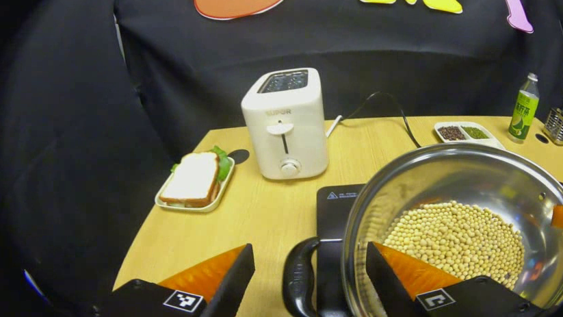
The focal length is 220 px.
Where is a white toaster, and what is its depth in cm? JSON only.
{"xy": [280, 104], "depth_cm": 27.1}
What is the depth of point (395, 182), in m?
0.20
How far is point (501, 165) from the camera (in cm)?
19.3
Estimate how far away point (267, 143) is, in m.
0.31
